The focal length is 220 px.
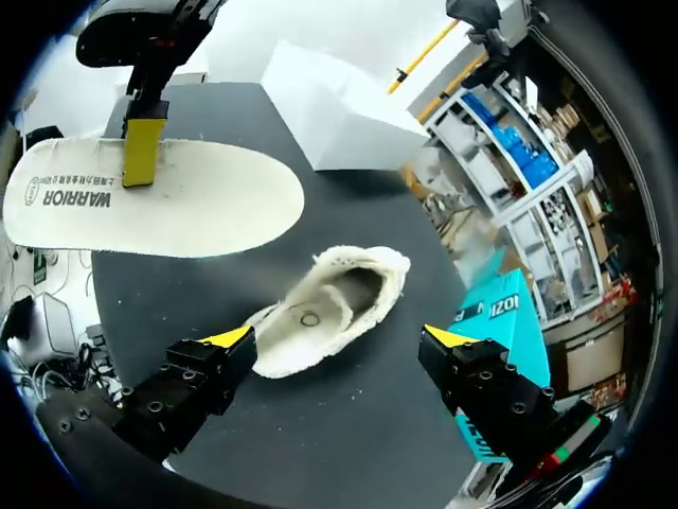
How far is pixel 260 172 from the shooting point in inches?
6.35

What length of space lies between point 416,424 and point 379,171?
1.824ft

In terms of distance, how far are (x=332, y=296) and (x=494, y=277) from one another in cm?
153.8

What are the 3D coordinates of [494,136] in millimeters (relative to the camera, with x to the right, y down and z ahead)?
(1417, -1066, 1492)

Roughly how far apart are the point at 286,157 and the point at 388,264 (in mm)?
276

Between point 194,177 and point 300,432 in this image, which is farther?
point 300,432

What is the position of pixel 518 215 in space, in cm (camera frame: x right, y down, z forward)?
(159.6, -32.5, 151.5)

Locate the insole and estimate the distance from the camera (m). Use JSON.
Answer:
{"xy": [159, 203], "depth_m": 0.099}

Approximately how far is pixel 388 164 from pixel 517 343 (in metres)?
0.599

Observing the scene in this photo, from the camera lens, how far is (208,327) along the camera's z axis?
207mm

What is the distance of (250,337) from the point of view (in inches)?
3.66

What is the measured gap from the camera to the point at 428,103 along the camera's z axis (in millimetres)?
1761

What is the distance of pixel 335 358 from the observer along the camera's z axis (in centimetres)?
26.9

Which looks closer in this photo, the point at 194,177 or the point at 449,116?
the point at 194,177

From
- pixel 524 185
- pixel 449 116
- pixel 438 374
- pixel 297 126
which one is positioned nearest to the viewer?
pixel 438 374

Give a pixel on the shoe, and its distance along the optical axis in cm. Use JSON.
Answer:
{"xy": [328, 308], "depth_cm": 27.1}

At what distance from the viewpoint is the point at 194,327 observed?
0.649 feet

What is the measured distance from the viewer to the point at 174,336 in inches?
7.08

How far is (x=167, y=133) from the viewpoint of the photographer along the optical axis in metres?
0.270
